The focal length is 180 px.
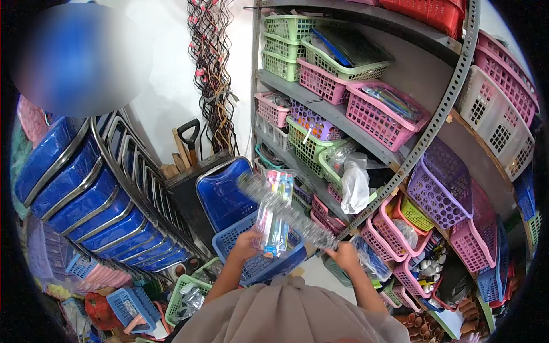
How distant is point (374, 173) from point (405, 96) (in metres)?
0.43

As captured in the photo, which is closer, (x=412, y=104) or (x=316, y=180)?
(x=412, y=104)

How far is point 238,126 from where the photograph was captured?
1.26 m

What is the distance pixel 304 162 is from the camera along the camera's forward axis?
105.2 cm

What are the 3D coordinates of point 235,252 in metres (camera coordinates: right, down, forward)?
(-0.115, 0.221, 0.422)

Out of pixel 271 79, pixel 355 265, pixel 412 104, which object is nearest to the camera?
pixel 355 265

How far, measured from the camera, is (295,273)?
4.066ft

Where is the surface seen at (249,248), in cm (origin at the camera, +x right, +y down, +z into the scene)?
(-7.7, 21.1, 43.3)

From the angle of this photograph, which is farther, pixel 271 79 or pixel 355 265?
pixel 271 79

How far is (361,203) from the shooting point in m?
0.58

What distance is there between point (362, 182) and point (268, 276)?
67.6 centimetres

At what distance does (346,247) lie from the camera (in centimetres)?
44.3

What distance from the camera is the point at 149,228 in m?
0.49

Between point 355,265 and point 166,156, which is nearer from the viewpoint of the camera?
point 355,265

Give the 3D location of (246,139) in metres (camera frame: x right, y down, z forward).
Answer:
(-0.252, -0.241, 1.344)

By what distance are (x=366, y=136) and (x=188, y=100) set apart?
2.986ft

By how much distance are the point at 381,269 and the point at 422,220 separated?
0.40 meters

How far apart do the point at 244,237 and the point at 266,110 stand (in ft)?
2.65

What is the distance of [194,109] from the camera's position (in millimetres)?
906

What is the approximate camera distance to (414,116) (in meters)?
0.50

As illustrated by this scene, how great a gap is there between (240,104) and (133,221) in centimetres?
99.1

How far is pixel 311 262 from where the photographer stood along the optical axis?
4.066ft

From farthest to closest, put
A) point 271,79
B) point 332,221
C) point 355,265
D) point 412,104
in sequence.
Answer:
point 332,221
point 271,79
point 412,104
point 355,265
